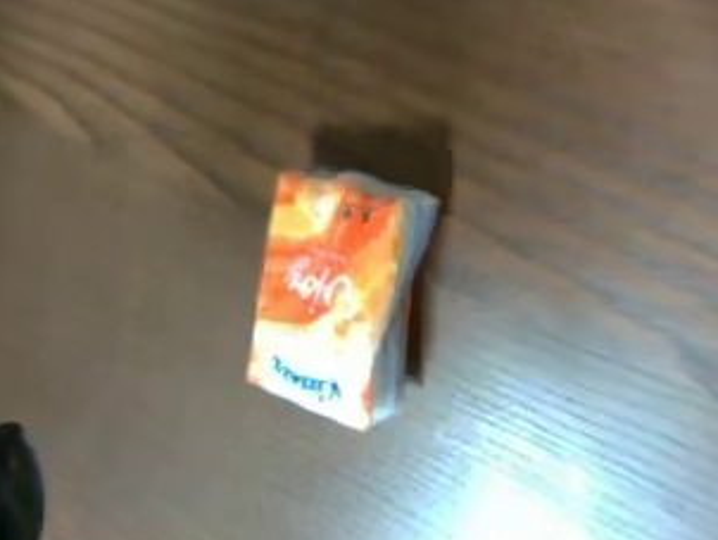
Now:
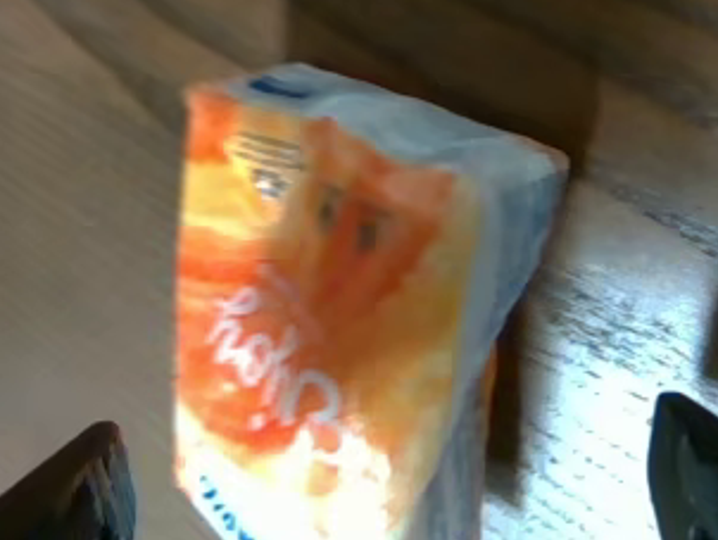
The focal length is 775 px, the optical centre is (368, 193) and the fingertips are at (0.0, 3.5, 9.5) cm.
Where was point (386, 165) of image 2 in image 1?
[370, 194]
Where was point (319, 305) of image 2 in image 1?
[343, 250]
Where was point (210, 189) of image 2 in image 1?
[286, 216]
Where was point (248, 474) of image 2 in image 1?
[303, 338]
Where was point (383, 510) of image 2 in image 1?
[369, 336]
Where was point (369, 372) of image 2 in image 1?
[364, 274]
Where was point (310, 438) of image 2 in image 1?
[337, 309]
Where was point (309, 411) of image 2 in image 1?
[338, 294]
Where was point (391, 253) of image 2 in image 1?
[374, 225]
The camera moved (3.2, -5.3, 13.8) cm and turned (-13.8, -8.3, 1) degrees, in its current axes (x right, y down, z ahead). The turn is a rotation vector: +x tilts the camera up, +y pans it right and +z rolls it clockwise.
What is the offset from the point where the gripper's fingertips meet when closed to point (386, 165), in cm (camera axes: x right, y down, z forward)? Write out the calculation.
In image 1: (370, 194)
Lens distortion: small
Corrected for the turn = (370, 194) rotated by (13.8, 8.3, -1) degrees = (484, 1)
Shift in y = 1 - 165 = -164 px
Pixels from centre = 1 - 193 = -192 px
Depth = (focal length · move down - pixels from centre · move ahead) / shift = (775 · (-5.3) - (-192) · 13.8) / (-164) = (-4107.5 - (-2649.6)) / (-164) = -1457.9 / (-164) = 8.9 cm
Right of the camera = (x - centre x) · depth / focal length = (386 - 368) · 8.9 / 775 = 0.2 cm
Down from the camera = (y - centre y) · depth / focal length = (165 - 193) · 8.9 / 775 = -0.3 cm
From the fingertips = (right, down, depth) - fingertips = (0.2, -0.3, 8.9) - (0.0, 3.5, 9.5) = (0.2, -3.8, -0.6) cm
Between the fingers? no
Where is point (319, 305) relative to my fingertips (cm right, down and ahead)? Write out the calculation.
In image 1: (343, 250)
Lens distortion: small
Corrected for the turn = (343, 250) rotated by (13.8, 8.3, -1) degrees = (456, 61)
Shift in y = 61 - 305 = -244 px
Pixels from centre = 61 - 193 = -132 px
Depth = (focal length · move down - pixels from centre · move ahead) / shift = (775 · (-5.3) - (-132) · 13.8) / (-244) = (-4107.5 - (-1821.6)) / (-244) = -2285.9 / (-244) = 9.4 cm
Right of the camera = (x - centre x) · depth / focal length = (319 - 368) · 9.4 / 775 = -0.6 cm
Down from the camera = (y - centre y) · depth / focal length = (305 - 193) · 9.4 / 775 = 1.4 cm
From the fingertips = (right, down, depth) - fingertips = (-0.6, 1.4, 9.4) - (0.0, 3.5, 9.5) = (-0.6, -2.1, -0.1) cm
Between the fingers? no
